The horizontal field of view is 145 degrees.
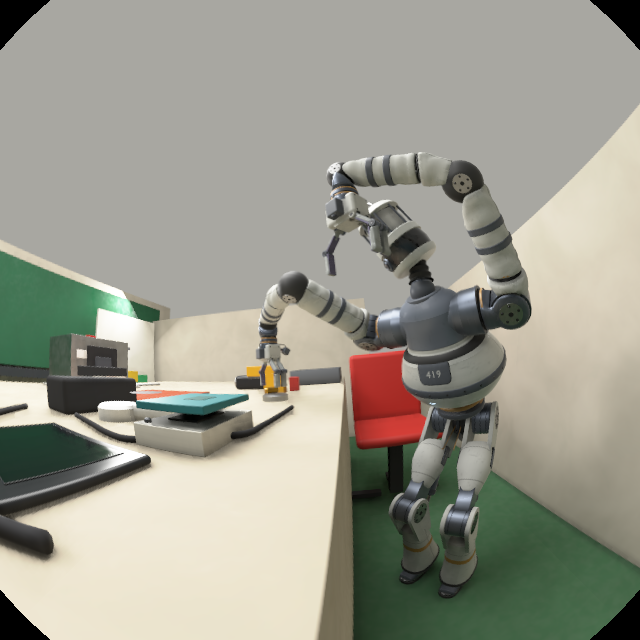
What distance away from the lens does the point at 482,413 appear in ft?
2.03

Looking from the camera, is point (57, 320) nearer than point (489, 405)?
No

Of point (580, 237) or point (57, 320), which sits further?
point (57, 320)

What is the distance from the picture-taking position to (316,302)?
66.9cm

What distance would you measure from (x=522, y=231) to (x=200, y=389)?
1957mm

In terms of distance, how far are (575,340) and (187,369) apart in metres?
3.70

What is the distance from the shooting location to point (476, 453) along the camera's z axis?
0.53 metres

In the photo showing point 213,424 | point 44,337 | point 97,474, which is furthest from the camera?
point 44,337

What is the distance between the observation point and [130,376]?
97.47 inches

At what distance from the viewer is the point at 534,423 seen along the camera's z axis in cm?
86.3

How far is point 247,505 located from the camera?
15.7 centimetres

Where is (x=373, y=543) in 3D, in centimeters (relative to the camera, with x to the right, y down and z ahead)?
(24.1, 100.7, 80.3)

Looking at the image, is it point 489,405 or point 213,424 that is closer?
point 213,424

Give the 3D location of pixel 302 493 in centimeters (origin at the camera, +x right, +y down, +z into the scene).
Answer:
(-1.5, 14.8, 18.0)

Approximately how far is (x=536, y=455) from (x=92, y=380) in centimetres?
177.6

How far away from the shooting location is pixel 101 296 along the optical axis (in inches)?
86.69

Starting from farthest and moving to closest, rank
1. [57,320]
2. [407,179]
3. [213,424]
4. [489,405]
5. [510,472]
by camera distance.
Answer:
[57,320]
[510,472]
[489,405]
[407,179]
[213,424]

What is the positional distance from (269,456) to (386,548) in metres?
1.01

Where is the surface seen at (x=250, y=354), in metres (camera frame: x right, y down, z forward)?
(-0.840, 0.417, 2.952)

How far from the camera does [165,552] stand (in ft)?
0.27

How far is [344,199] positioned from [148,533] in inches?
21.97

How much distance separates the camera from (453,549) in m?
0.43

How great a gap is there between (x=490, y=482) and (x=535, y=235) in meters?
1.41
